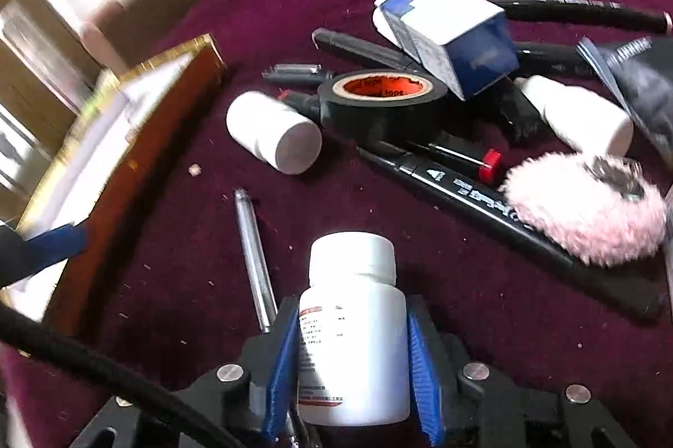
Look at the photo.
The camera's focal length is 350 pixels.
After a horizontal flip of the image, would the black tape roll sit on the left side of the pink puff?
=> No
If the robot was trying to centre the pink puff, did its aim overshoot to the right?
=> No
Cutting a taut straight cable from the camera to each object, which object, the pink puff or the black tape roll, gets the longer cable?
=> The black tape roll
